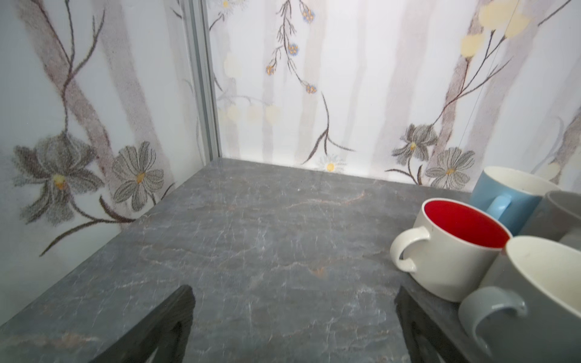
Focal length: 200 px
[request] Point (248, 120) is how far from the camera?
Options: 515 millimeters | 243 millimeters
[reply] 515 millimeters
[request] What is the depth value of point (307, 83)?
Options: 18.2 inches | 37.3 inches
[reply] 18.2 inches
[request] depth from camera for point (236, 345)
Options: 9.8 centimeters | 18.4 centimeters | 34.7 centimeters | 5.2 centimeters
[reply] 18.4 centimeters
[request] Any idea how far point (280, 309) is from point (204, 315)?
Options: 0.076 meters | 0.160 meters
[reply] 0.076 meters
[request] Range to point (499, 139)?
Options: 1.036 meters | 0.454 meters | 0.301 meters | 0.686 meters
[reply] 0.454 meters
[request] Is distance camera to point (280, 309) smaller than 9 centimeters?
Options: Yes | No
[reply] No
